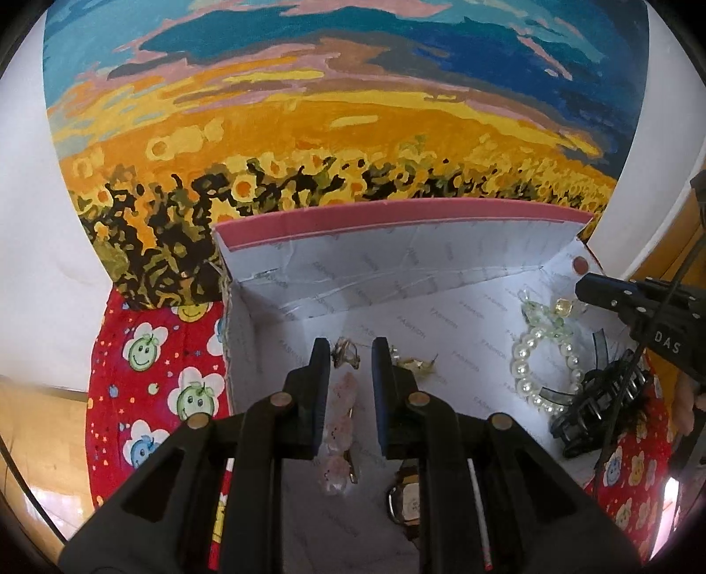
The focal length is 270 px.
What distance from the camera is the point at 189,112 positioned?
0.089 m

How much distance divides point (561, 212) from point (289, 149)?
18.3 cm

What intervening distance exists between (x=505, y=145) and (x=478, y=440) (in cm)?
16.5

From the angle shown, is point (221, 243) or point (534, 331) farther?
point (534, 331)

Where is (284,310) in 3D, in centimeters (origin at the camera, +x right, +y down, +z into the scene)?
(-4.0, 1.8, 16.4)

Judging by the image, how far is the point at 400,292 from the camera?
0.607ft

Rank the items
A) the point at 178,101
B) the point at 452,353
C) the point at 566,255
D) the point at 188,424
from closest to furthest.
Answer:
the point at 188,424, the point at 178,101, the point at 452,353, the point at 566,255

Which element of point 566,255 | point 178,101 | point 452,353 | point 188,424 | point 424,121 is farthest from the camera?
point 566,255

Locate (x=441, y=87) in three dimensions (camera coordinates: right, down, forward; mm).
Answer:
(47, -99, 107)

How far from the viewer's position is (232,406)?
3.58 inches

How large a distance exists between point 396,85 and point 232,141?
0.270 feet

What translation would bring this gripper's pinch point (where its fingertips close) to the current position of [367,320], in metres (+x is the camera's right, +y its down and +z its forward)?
(0.012, -0.009, 0.047)

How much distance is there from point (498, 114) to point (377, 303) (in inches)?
5.86

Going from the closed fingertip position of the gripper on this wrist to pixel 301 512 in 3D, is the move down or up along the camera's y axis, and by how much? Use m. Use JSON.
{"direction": "down", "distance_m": 0.084}

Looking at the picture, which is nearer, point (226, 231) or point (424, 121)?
point (226, 231)

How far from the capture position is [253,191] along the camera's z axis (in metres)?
0.129

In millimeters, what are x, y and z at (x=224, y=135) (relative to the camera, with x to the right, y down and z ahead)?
(-58, -68, 104)

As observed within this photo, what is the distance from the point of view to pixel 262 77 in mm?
89

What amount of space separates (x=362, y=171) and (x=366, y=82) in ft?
0.160

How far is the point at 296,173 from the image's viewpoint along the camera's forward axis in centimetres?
12.8

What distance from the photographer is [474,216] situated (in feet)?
0.440

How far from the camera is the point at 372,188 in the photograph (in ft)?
0.476

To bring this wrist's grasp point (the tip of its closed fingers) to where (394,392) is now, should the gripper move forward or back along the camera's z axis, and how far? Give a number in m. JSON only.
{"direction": "back", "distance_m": 0.049}

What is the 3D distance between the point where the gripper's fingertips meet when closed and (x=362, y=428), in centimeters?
4.6

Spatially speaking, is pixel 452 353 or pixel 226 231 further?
pixel 452 353

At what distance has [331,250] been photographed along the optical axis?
0.423 ft

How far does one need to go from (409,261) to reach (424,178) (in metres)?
0.051
